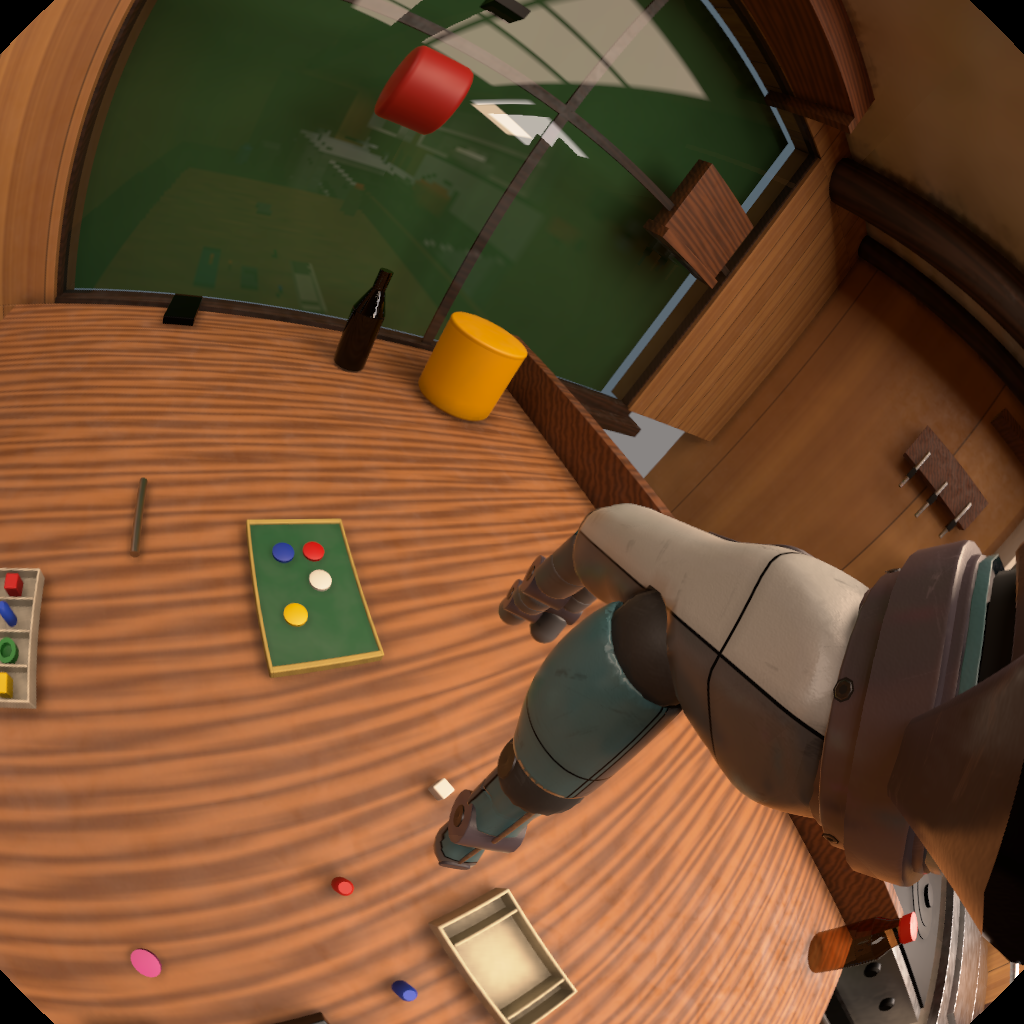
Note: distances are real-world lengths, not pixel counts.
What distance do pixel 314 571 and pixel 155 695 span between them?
0.224 meters

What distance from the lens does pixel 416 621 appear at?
0.472 metres

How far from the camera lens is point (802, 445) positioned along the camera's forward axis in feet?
6.384

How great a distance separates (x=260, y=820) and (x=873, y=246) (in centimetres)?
305.5

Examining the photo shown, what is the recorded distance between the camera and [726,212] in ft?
3.398

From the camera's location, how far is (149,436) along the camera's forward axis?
1.335ft

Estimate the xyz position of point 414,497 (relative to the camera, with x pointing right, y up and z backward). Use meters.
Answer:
(-0.149, 0.022, -0.621)

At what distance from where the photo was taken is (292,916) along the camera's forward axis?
7.23 inches

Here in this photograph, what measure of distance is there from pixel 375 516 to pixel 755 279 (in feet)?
5.871

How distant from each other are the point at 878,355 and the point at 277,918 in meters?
2.862

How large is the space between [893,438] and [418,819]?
254.6 cm

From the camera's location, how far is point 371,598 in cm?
46.0

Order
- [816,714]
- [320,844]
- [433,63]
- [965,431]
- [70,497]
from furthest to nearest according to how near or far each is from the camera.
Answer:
1. [965,431]
2. [433,63]
3. [70,497]
4. [320,844]
5. [816,714]

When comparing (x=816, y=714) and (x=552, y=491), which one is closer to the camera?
(x=816, y=714)

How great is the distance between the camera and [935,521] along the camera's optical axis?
1344mm

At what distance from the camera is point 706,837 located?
0.422 m

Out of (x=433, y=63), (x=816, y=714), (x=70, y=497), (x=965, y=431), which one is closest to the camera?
(x=816, y=714)

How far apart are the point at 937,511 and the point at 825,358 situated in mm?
1072

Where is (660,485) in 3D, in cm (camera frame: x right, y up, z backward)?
(100.6, 18.0, -268.0)

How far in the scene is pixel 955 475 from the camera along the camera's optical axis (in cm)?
117.1

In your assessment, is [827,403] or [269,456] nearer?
[269,456]

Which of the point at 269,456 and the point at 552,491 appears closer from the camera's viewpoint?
the point at 269,456

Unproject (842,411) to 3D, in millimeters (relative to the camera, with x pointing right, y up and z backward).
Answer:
(1843, 560, -1746)
